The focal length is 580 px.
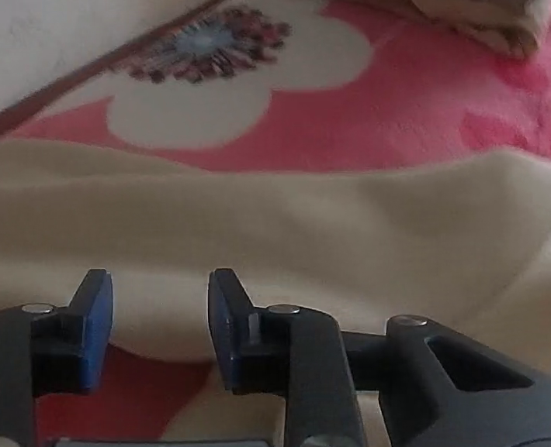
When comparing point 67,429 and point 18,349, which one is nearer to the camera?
point 18,349

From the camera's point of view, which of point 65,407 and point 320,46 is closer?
point 65,407

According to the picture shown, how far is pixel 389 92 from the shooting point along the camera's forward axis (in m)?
0.35

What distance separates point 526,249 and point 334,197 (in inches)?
3.25

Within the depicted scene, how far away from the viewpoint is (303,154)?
305 millimetres

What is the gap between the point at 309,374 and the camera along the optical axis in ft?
0.26

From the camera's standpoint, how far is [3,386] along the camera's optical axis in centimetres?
6.6

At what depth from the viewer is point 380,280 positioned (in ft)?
0.70

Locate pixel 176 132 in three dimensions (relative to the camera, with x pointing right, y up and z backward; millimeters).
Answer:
(-55, 51, -319)

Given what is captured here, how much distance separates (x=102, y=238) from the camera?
0.22 metres

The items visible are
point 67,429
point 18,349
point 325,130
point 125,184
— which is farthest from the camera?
point 325,130

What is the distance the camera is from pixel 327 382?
0.08 metres

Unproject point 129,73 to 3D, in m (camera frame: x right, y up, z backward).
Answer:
(-0.097, 0.101, -0.373)

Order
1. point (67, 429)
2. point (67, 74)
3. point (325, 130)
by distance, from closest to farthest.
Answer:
point (67, 429) < point (325, 130) < point (67, 74)

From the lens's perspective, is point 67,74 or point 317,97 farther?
point 67,74

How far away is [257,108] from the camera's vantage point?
33.5 centimetres

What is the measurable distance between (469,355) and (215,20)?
0.40 metres

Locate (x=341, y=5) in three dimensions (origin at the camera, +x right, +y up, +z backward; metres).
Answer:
(0.057, 0.171, -0.438)

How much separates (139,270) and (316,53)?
228 mm

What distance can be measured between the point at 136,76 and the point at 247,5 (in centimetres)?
13.2

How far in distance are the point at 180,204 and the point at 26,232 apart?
6.7cm

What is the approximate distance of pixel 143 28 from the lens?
126.4 centimetres
